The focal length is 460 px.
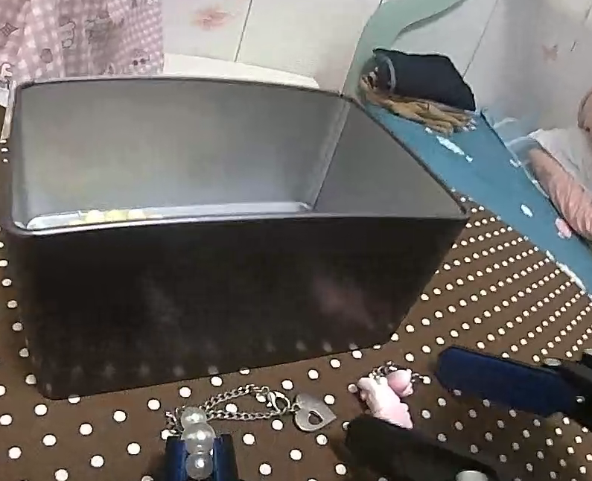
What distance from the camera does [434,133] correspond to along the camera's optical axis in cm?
134.3

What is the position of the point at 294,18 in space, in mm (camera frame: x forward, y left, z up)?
(1408, -27, 737)

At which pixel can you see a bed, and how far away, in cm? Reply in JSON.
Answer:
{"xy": [571, 245], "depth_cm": 114.7}

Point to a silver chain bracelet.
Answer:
[253, 406]

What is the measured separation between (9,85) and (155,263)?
682mm

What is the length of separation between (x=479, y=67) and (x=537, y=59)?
0.894ft

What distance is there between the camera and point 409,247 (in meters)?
0.147

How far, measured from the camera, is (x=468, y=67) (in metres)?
1.565

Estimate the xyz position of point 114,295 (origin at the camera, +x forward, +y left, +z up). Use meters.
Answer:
(0.107, 0.045, -0.013)

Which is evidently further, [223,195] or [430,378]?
[223,195]

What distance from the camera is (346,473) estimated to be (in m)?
0.138

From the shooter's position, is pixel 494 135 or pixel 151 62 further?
pixel 494 135

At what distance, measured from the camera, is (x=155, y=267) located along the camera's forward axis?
0.107m

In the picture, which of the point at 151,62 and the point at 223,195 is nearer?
the point at 223,195

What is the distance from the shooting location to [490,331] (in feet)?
0.733

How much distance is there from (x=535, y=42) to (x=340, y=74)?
80.9 cm

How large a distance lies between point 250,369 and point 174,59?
1392mm

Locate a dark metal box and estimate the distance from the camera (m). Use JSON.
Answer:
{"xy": [231, 253], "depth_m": 0.115}

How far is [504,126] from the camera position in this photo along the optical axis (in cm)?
161.9

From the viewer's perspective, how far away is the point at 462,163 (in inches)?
48.61
